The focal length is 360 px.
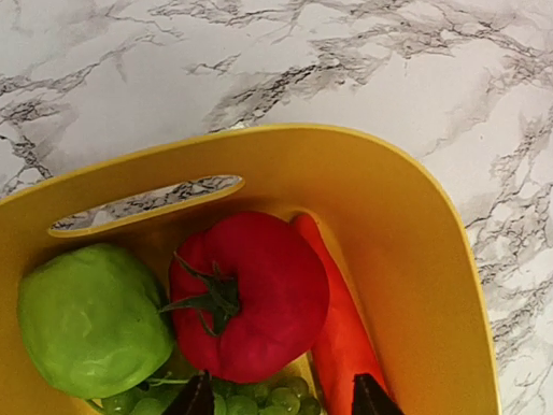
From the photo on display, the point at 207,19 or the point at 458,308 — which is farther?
the point at 207,19

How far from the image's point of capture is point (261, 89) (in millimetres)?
224

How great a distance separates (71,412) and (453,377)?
0.684ft

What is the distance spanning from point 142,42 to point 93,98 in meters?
0.05

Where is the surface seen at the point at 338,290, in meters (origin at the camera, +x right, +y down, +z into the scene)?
(0.034, 0.045, 0.193)

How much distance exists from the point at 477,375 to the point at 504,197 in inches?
7.03

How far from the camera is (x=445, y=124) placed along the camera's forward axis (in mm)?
240

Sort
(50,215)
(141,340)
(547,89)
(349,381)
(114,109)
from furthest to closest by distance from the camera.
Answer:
(547,89) → (114,109) → (349,381) → (141,340) → (50,215)

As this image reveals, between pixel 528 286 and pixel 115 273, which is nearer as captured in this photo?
pixel 115 273

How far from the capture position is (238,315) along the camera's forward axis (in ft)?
0.46

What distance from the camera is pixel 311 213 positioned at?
0.21 m

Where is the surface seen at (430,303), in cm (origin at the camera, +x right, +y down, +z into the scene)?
(6.3, 3.9, 13.5)

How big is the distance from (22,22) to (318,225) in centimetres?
26.5

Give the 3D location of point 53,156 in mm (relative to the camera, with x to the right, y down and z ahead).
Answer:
(-144, -32, 202)

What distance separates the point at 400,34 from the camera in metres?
0.24

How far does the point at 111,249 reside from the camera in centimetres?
15.2

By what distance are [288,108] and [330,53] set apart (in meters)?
0.05

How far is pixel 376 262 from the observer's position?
17.3 cm

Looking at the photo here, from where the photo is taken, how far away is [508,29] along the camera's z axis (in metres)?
0.26

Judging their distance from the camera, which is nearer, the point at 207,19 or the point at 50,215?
the point at 50,215

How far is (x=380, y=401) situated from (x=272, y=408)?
0.339ft

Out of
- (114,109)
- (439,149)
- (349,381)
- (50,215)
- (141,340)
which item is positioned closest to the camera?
(50,215)

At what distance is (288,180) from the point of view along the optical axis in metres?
0.15
